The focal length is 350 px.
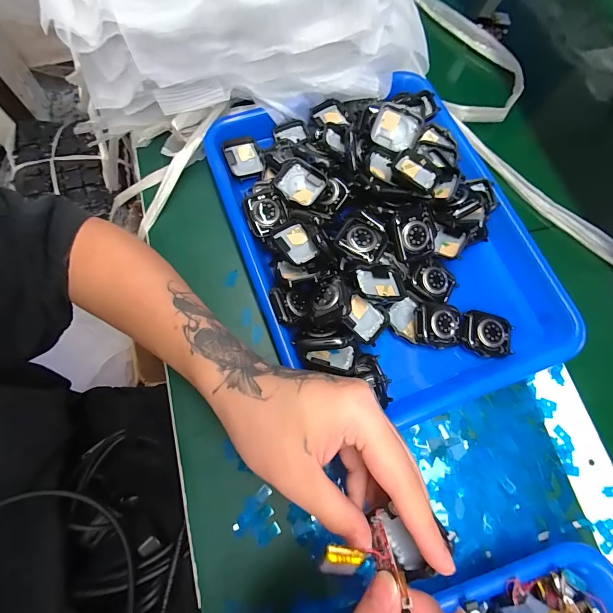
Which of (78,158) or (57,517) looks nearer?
(57,517)

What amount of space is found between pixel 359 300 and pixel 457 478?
16.4 centimetres

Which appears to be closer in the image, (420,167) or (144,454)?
(420,167)

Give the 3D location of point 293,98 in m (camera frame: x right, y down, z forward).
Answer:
(-0.013, -0.214, 0.358)

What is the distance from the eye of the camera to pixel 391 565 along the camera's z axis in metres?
0.174

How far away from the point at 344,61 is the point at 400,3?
0.076 m

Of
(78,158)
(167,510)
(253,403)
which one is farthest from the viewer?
(78,158)

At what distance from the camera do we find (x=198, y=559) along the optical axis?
0.257 meters

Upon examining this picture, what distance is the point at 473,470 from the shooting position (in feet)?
0.924

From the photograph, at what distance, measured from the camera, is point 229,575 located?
254mm

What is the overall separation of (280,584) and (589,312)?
0.398 metres

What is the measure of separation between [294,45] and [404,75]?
0.131 meters

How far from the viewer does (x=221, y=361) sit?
0.686 ft

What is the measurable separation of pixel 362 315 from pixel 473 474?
156 millimetres

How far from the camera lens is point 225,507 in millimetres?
268

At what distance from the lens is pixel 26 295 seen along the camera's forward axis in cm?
25.3

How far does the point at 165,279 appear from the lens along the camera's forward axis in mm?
256

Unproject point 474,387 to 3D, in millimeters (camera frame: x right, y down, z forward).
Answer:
(134, 65, 277)

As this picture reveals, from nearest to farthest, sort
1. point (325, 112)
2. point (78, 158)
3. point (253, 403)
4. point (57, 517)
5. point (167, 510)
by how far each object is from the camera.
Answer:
point (253, 403)
point (57, 517)
point (167, 510)
point (325, 112)
point (78, 158)

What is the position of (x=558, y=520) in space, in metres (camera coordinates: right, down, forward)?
(0.198, 0.169, 0.273)

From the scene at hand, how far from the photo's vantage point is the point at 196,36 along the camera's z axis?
0.288 meters

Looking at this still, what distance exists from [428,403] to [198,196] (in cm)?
29.1

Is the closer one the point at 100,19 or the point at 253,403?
the point at 253,403
